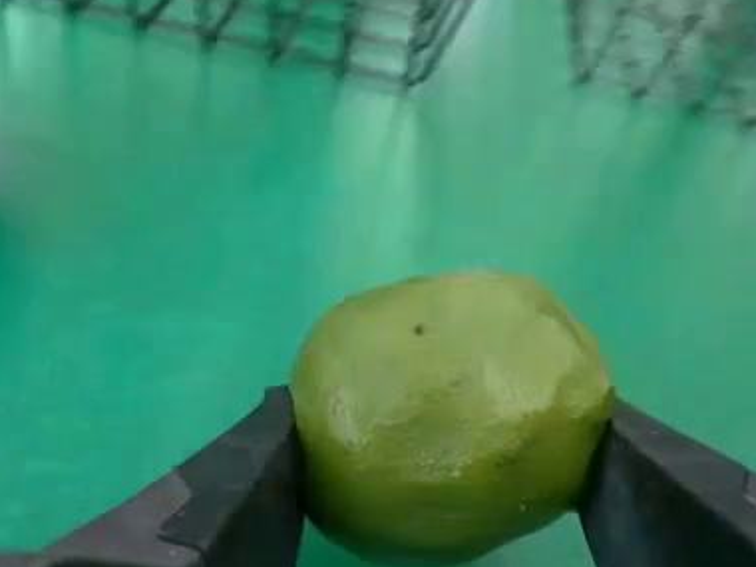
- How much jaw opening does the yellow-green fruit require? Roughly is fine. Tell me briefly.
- Side to side, the width of the yellow-green fruit is about 4 cm.
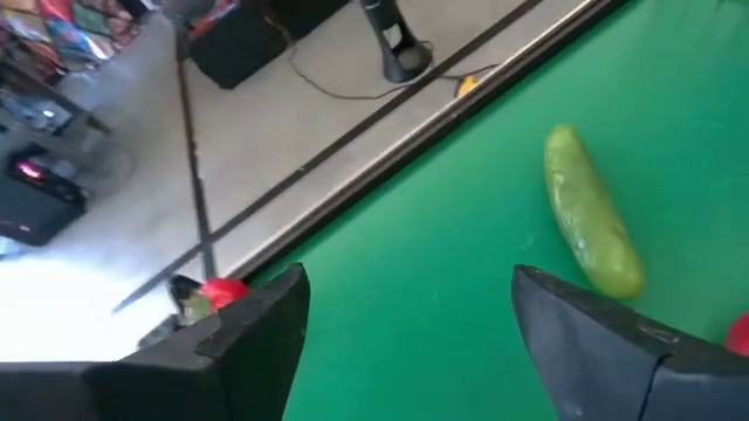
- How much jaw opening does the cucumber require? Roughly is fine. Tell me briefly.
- Side to side, the width of the cucumber is about 4 cm.
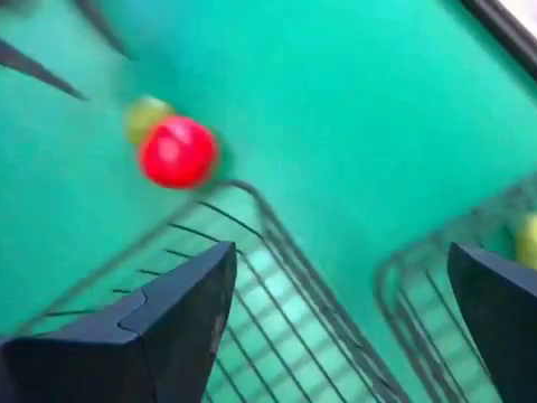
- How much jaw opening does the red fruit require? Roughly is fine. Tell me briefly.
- Side to side, the width of the red fruit is about 6 cm.
